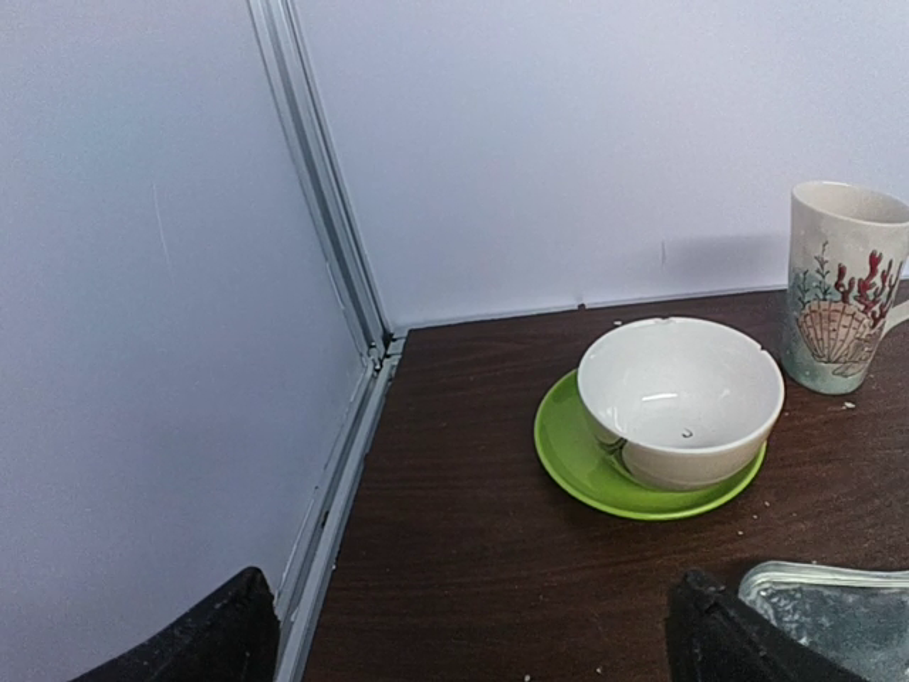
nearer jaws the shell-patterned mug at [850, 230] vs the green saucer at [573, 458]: the green saucer
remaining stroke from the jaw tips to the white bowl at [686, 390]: 0.192 m
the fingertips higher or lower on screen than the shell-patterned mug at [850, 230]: lower
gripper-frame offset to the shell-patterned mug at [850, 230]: right by 0.227 m, up by 0.065 m, forward by 0.167 m
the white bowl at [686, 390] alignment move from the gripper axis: right by 0.141 m, down by 0.053 m
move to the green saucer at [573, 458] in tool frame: right by 0.063 m, down by 0.088 m, forward by 0.170 m
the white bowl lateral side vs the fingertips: right
